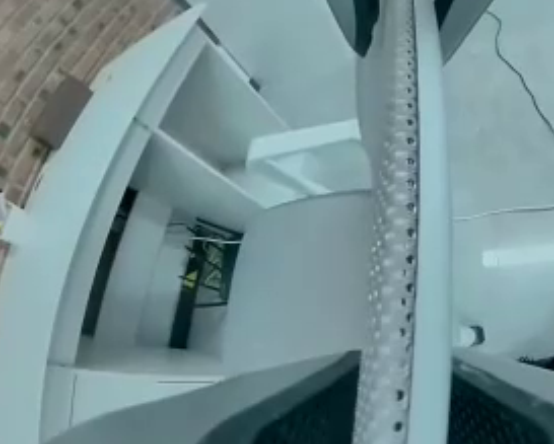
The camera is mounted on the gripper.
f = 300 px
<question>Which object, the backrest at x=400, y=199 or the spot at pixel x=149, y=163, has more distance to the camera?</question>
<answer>The spot at pixel x=149, y=163.</answer>
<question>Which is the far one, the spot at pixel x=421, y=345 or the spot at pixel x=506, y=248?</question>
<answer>The spot at pixel x=506, y=248.</answer>
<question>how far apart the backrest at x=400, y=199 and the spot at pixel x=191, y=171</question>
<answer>81.8 centimeters.</answer>
